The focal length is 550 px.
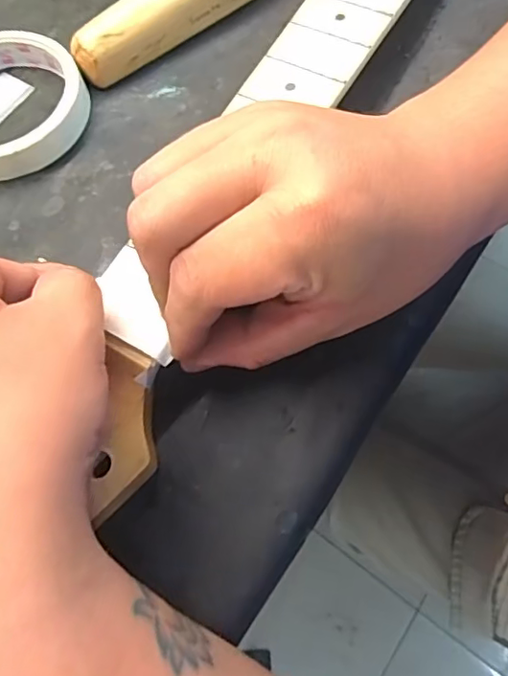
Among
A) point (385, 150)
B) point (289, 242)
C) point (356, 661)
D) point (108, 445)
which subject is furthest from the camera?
point (356, 661)

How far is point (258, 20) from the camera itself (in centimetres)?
31.8

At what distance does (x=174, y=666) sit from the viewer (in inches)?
6.58

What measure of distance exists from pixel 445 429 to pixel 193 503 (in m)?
0.27

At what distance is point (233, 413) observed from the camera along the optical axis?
9.75 inches

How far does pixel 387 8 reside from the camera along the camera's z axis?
0.896ft

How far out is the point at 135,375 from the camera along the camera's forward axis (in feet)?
0.75

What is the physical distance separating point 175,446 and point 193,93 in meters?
0.20

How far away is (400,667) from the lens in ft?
2.83

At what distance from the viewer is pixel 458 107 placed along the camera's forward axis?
0.699 feet

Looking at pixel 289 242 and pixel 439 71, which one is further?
pixel 439 71

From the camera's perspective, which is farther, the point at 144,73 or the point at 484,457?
the point at 484,457

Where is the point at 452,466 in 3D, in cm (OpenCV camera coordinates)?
(15.2, 9.4, 41.8)

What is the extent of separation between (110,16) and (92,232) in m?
0.12

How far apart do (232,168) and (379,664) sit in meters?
0.89

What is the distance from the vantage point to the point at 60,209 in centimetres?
29.0

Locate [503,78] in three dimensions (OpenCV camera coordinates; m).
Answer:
(0.105, -0.110, 0.213)

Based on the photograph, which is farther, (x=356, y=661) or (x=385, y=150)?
(x=356, y=661)

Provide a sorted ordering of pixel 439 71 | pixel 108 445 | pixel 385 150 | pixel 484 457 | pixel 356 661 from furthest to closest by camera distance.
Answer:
pixel 356 661 → pixel 484 457 → pixel 439 71 → pixel 108 445 → pixel 385 150

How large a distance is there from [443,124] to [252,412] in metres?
0.15

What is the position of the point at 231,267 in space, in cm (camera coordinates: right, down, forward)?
(-0.6, -2.3, 17.2)

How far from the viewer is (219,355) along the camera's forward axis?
0.22 m

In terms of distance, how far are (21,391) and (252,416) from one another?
0.11 meters
